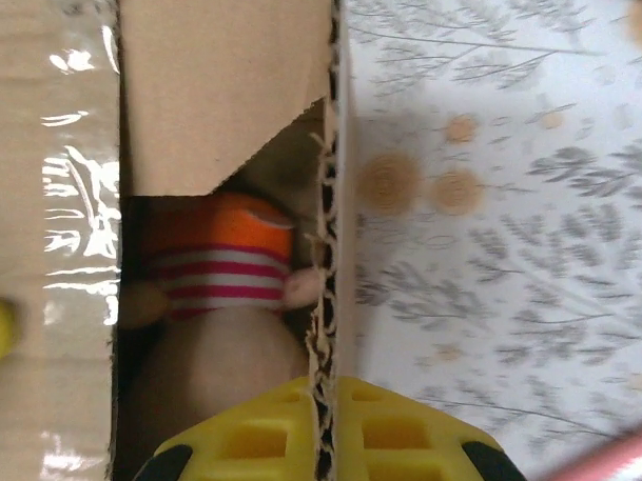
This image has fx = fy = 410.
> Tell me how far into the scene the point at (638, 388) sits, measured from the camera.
Its depth is about 21.6 centimeters.
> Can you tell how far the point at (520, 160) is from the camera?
I'd say 23.7 centimeters.
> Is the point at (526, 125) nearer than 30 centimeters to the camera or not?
Yes.
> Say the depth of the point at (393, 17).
Close to 26.3 centimeters.
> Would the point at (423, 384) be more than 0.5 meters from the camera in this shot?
No.
